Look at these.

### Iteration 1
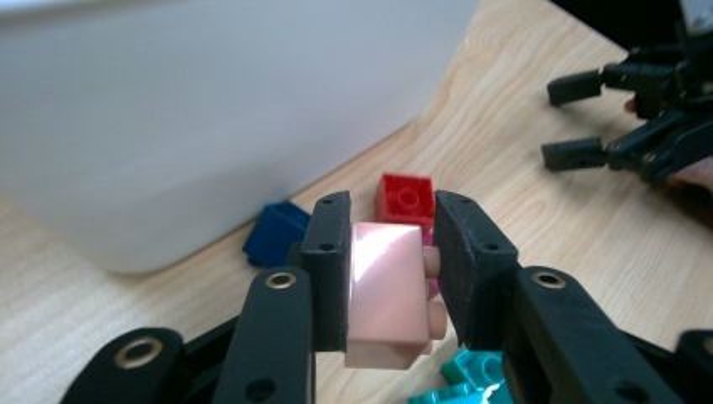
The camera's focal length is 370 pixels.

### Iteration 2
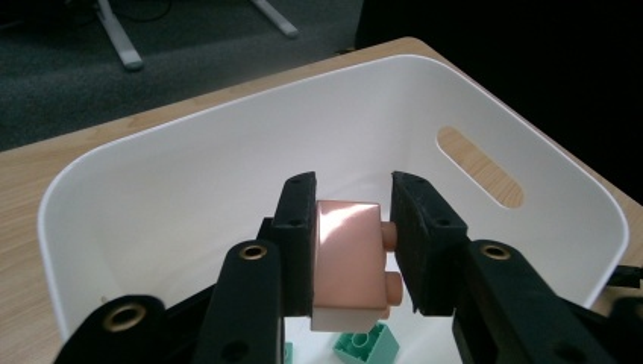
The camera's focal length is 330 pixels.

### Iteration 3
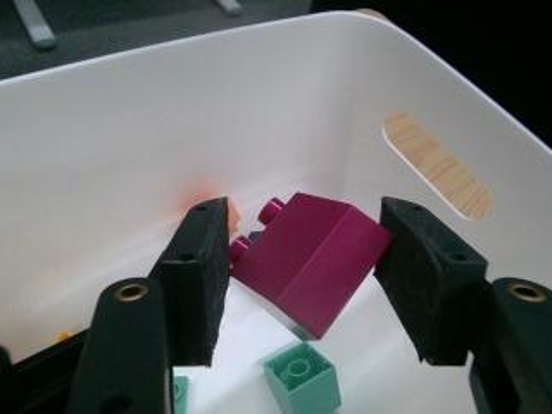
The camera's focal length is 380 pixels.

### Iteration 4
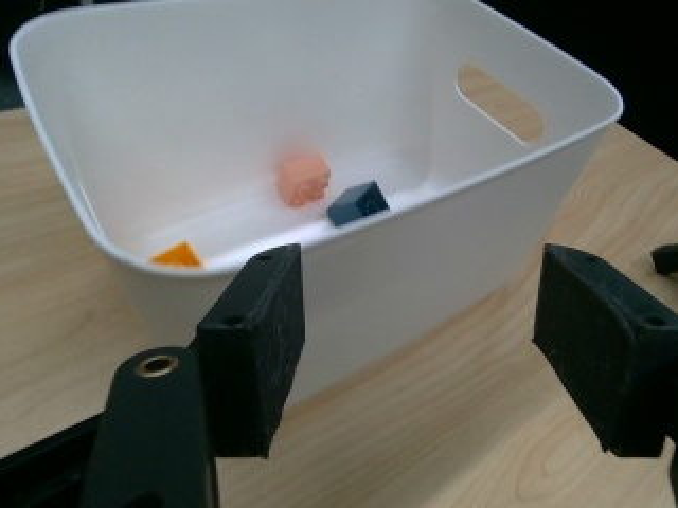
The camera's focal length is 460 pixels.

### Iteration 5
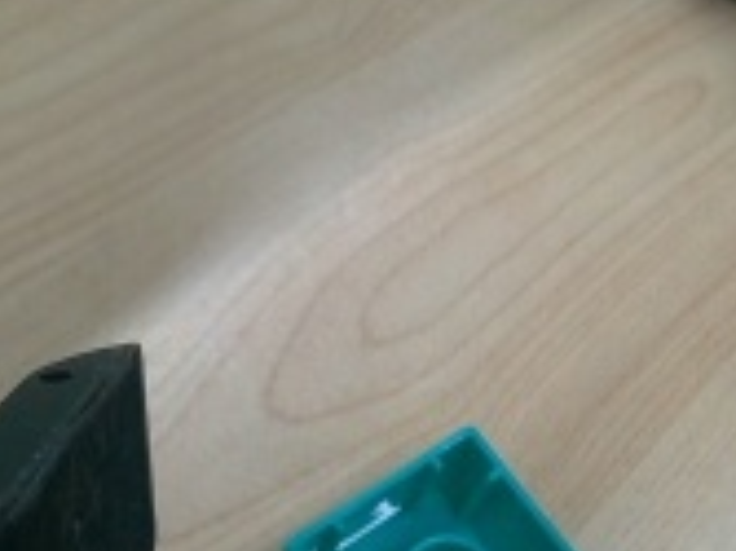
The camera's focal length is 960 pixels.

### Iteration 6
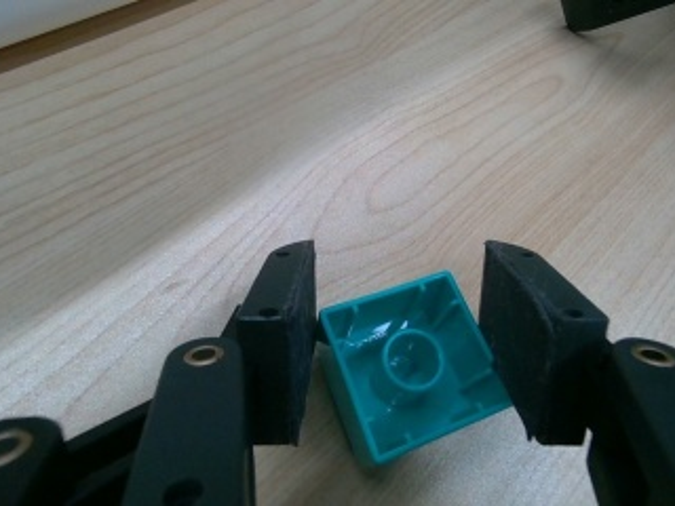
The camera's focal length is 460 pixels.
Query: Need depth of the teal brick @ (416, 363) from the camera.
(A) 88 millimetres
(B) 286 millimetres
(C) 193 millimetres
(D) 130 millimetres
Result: (A) 88 millimetres
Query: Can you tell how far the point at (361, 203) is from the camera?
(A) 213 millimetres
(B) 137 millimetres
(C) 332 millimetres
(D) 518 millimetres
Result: (B) 137 millimetres
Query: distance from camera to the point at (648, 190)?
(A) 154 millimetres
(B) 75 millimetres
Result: (A) 154 millimetres
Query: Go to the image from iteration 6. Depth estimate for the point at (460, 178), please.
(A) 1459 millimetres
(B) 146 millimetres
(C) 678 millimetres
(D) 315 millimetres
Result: (B) 146 millimetres
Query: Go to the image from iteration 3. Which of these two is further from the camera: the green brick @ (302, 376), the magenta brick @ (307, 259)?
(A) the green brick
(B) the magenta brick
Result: (A) the green brick
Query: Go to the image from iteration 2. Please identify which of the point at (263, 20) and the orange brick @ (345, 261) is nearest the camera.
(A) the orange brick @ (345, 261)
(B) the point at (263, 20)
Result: (A) the orange brick @ (345, 261)
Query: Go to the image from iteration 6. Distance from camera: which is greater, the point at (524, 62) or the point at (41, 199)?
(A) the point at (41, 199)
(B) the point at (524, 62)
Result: (B) the point at (524, 62)
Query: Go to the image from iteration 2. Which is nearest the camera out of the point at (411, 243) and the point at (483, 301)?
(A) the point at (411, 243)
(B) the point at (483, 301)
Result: (B) the point at (483, 301)
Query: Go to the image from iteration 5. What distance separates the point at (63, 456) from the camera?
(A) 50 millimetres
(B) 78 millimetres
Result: (B) 78 millimetres
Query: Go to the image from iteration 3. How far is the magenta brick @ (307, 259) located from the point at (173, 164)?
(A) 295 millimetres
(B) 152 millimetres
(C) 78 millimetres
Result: (B) 152 millimetres
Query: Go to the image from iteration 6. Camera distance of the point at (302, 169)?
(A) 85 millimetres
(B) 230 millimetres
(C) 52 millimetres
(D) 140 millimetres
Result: (D) 140 millimetres
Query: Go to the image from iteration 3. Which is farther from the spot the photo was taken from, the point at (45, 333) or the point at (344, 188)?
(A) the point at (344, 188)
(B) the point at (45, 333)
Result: (A) the point at (344, 188)
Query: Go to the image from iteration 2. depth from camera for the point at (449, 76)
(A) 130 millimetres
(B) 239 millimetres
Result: (B) 239 millimetres
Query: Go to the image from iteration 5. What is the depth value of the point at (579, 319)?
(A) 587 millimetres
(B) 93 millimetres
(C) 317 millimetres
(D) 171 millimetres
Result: (D) 171 millimetres
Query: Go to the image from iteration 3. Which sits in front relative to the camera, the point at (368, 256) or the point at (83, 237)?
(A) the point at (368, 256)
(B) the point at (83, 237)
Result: (A) the point at (368, 256)
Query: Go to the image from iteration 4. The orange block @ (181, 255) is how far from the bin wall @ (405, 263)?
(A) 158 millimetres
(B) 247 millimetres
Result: (A) 158 millimetres
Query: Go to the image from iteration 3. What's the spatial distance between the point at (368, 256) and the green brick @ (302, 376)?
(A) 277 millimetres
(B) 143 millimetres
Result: (B) 143 millimetres
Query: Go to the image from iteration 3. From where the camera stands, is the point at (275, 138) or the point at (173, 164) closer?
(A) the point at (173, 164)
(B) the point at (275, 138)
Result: (A) the point at (173, 164)
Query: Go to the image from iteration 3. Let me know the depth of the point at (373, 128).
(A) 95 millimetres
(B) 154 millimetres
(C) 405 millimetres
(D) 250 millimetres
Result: (D) 250 millimetres
